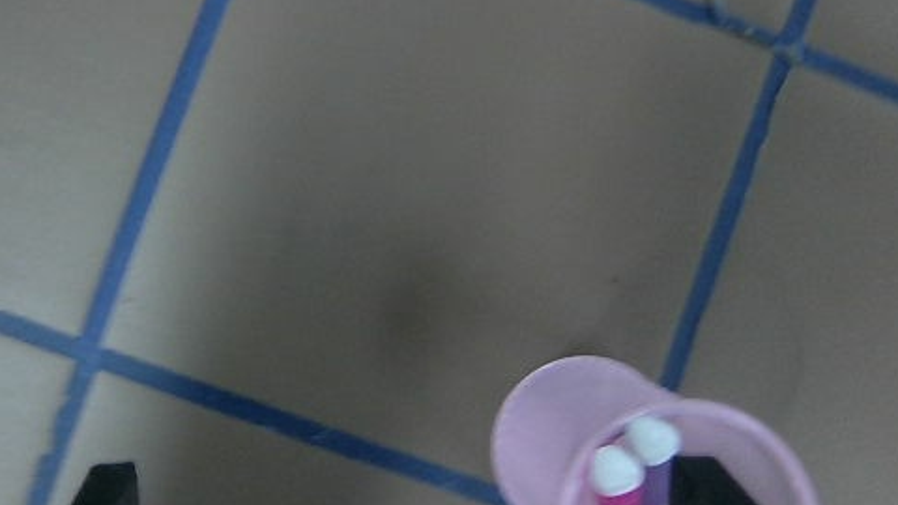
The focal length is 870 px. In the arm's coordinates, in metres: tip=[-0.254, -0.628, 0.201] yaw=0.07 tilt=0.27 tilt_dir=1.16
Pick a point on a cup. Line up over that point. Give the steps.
Cup: at (767, 477)
Going straight down, the gripper lands at: (302, 366)
Error right in the picture: about 0.145 m
Error up in the picture: about -0.032 m
Picture right, in the arm's axes = (cos(yaw), sin(yaw)) = (cos(0.07), sin(0.07)) = (0.998, 0.070)
Picture up, in the arm's axes = (-sin(yaw), cos(yaw)) = (-0.070, 0.998)
Move = error right * picture right + error up * picture up = 0.145 * (0.998, 0.070) + (-0.032) * (-0.070, 0.998) = (0.147, -0.022) m
Goal = tip + move = (-0.254, -0.628) + (0.147, -0.022) = (-0.107, -0.650) m
Distance to move = sqrt(0.147^2 + (-0.022)^2) = 0.149 m
Already lined up (within 0.02 m)? 0.149 >= 0.02, so no
